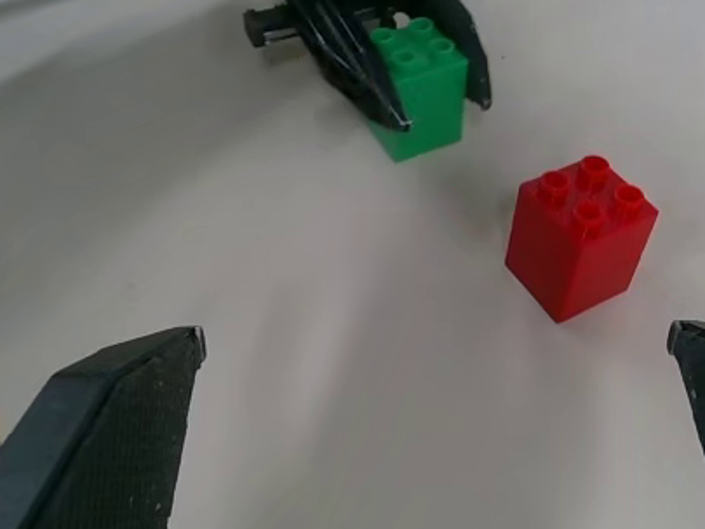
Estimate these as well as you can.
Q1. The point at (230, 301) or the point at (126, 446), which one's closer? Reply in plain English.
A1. The point at (126, 446) is nearer the lens.

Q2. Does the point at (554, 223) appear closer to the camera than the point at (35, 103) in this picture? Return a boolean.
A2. true

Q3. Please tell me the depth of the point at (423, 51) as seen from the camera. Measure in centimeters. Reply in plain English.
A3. 25.9 cm from the camera.

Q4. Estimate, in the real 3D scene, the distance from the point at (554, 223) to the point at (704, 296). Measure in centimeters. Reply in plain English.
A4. Approximately 7.2 cm.

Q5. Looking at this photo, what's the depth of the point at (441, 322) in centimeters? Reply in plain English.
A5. 22.5 cm, roughly.

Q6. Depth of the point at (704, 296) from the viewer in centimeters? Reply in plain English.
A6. Roughly 22.7 cm.

